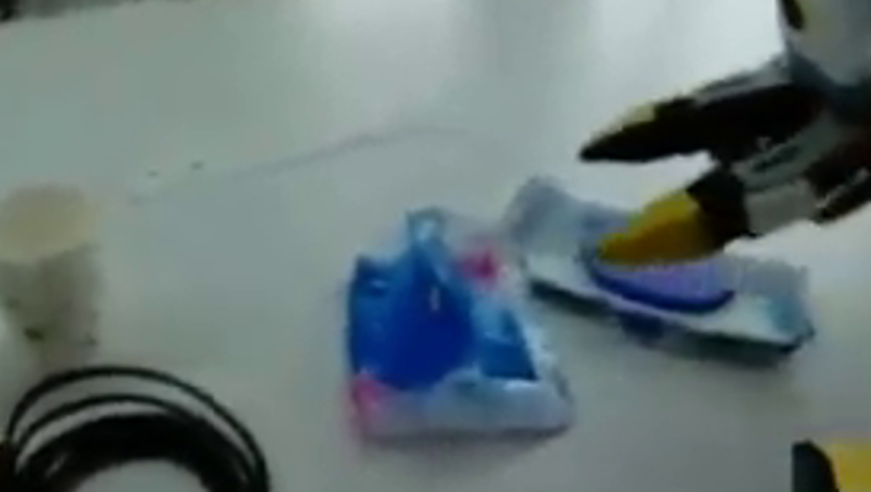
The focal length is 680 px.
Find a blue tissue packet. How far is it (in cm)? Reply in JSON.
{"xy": [448, 343], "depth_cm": 32.5}
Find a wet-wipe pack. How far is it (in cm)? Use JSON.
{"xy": [687, 295], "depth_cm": 37.4}
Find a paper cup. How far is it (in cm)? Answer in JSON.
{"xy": [43, 269], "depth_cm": 26.5}
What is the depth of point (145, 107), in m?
0.618
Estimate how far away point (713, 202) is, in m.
0.238
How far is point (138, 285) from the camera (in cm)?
37.6
